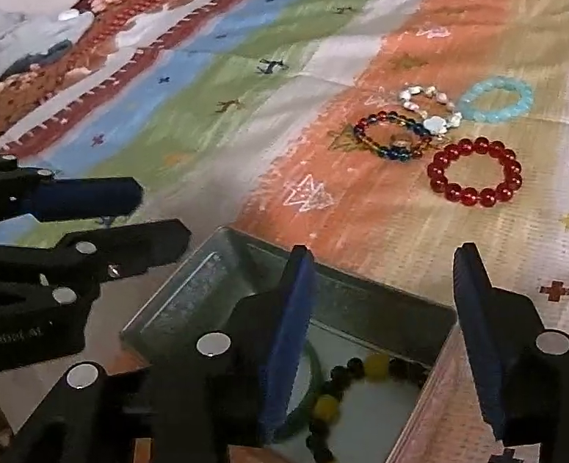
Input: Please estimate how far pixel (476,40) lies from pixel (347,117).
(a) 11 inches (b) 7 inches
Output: b
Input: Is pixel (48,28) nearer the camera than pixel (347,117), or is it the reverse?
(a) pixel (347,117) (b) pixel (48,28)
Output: a
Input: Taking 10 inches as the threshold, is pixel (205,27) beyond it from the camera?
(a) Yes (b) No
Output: a
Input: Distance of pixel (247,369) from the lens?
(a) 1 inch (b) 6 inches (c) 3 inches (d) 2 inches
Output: c
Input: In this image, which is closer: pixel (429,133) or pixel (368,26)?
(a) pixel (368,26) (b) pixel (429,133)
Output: b
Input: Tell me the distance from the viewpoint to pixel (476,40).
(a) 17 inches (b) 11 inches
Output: a
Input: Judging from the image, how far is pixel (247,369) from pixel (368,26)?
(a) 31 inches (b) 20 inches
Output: b
